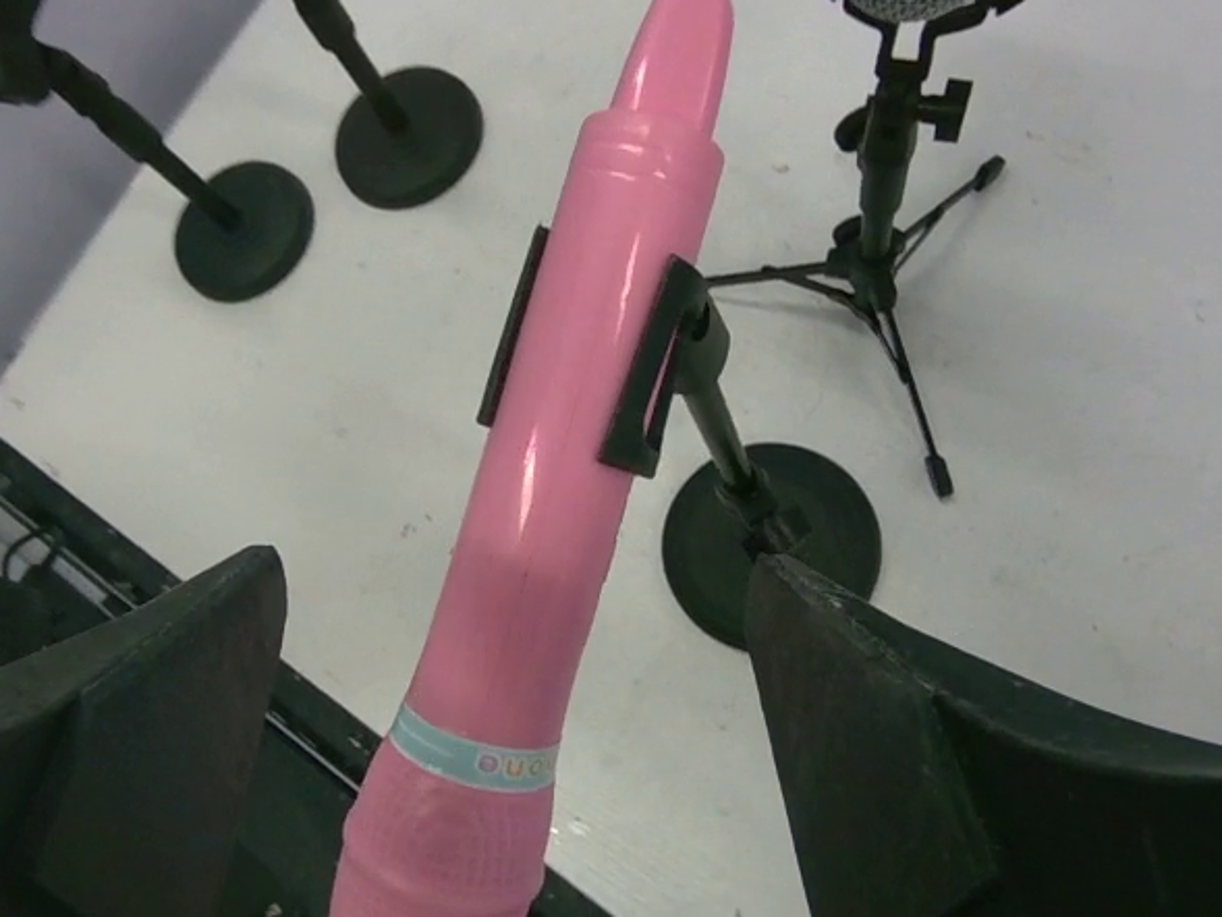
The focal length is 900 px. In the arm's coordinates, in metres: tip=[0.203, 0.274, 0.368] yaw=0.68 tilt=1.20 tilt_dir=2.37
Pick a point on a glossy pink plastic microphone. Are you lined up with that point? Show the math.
Glossy pink plastic microphone: pixel (449, 820)
Going straight down, the gripper lands at: (569, 593)
Offset right in the picture ≈ -0.028 m
Offset up in the picture ≈ -0.044 m
Picture right, in the arm's axes = (cos(yaw), sin(yaw)) = (cos(0.68), sin(0.68)) = (0.778, 0.629)
Picture up, in the arm's axes = (-sin(yaw), cos(yaw)) = (-0.629, 0.778)
Move = offset right · picture right + offset up · picture up = -0.028 · (0.778, 0.629) + (-0.044) · (-0.629, 0.778) = (0.006, -0.052) m
Goal = tip + move = (0.203, 0.274) + (0.006, -0.052) = (0.209, 0.222) m
Length of the move = √(0.006² + (-0.052)²) = 0.052 m
Lined up (within 0.02 m)? 0.052 ≥ 0.02, so no
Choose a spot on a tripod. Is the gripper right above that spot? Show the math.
Tripod: pixel (876, 131)
Going straight down, the gripper lands at: (569, 593)
Offset right in the picture ≈ 0.089 m
Offset up in the picture ≈ 0.196 m
Picture right, in the arm's axes = (cos(yaw), sin(yaw)) = (cos(0.68), sin(0.68)) = (0.778, 0.629)
Picture up, in the arm's axes = (-sin(yaw), cos(yaw)) = (-0.629, 0.778)
Move = offset right · picture right + offset up · picture up = 0.089 · (0.778, 0.629) + 0.196 · (-0.629, 0.778) = (-0.054, 0.208) m
Goal = tip + move = (0.203, 0.274) + (-0.054, 0.208) = (0.149, 0.482) m
Length of the move = √((-0.054)² + 0.208²) = 0.215 m
Lined up (within 0.02 m)? 0.215 ≥ 0.02, so no
